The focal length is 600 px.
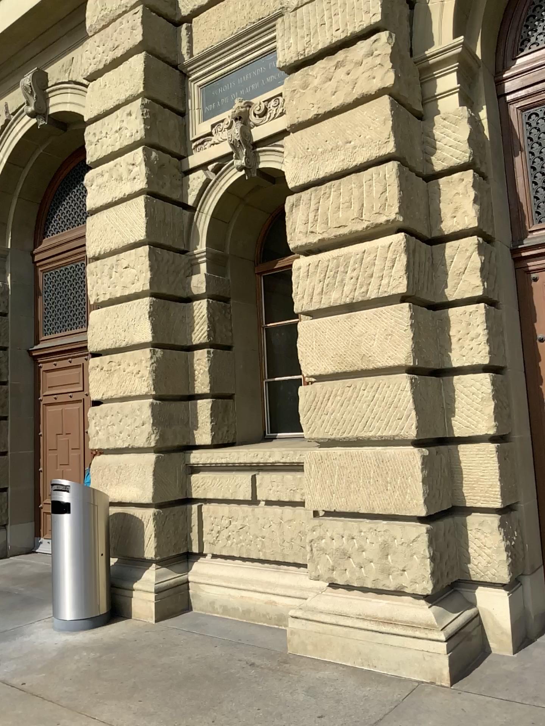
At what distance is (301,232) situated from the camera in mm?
4598

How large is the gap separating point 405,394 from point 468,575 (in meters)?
1.43

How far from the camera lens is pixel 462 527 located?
14.4 ft

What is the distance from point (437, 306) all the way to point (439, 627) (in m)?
2.17

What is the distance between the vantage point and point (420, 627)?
12.6ft

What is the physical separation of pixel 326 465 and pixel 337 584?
86 cm

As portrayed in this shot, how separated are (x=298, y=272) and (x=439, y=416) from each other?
1500 mm

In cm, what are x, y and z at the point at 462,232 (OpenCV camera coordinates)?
(143, -92, 451)

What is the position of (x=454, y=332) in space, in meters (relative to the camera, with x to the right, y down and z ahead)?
(1.35, -0.17, 4.46)

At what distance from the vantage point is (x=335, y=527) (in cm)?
435

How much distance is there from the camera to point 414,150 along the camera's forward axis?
4.51m

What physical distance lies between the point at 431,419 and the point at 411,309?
2.69ft

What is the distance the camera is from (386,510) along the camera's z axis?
4223 mm

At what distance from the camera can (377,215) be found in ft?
14.3

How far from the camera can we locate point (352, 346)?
441 cm

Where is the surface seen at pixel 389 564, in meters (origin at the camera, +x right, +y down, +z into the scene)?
(0.81, 1.44, 4.16)

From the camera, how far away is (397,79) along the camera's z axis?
14.5ft
